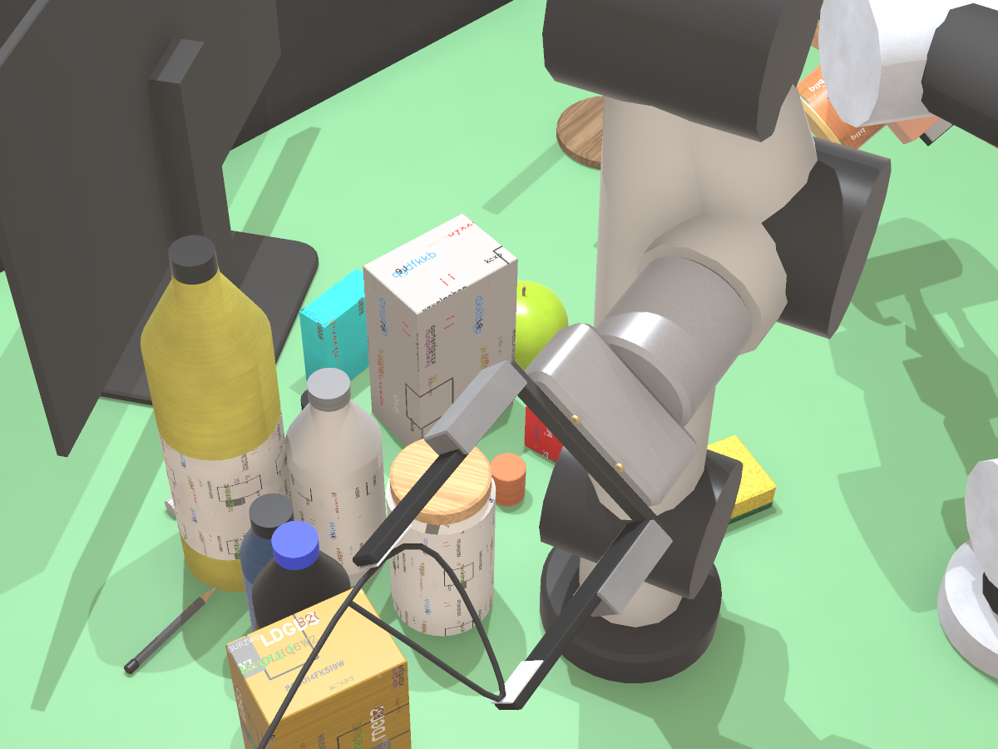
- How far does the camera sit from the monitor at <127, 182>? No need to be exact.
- 1202 mm
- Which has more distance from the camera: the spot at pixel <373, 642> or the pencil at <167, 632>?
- the pencil at <167, 632>
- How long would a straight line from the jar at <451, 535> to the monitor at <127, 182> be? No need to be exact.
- 367 mm
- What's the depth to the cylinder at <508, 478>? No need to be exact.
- 1263 mm
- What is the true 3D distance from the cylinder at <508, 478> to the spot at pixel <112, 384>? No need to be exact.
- 355 mm
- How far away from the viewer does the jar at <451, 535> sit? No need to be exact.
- 1105 mm
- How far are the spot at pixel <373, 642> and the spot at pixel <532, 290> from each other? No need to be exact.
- 448 mm
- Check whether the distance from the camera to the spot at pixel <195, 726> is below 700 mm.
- nope
